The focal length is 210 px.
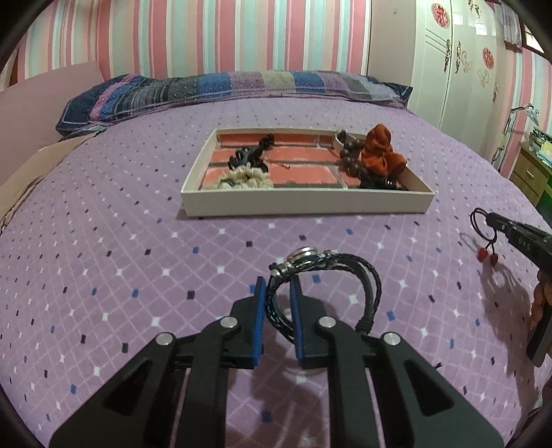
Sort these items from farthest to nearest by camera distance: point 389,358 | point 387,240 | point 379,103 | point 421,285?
point 379,103 > point 387,240 > point 421,285 > point 389,358

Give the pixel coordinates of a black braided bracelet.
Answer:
[350,267]

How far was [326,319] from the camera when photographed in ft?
0.255

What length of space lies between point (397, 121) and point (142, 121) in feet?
3.631

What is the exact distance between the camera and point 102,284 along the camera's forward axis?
0.504ft

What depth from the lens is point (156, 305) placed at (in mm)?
149

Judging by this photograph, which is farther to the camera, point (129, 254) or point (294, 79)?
point (294, 79)

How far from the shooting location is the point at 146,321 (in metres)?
0.136

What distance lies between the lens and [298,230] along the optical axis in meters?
0.224

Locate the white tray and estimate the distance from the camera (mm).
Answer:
(303, 203), 233 mm

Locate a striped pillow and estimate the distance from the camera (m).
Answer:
(224,90), 0.872 m

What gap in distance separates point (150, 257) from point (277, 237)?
13.3 cm

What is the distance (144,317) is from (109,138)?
0.772 m

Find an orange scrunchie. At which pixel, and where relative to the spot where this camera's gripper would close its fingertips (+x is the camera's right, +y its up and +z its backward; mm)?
[380,151], offset (168, 156, -169)

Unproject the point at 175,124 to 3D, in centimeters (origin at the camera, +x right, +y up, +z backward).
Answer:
(-33.0, 33.0, -58.0)

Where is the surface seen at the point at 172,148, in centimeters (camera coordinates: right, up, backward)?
(-23.2, 17.4, -41.3)

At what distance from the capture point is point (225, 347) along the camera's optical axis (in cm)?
6.5

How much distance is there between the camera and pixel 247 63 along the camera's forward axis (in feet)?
4.202

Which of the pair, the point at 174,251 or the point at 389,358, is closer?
the point at 389,358

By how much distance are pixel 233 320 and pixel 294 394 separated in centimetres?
8.4

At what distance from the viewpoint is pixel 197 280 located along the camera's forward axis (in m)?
0.173
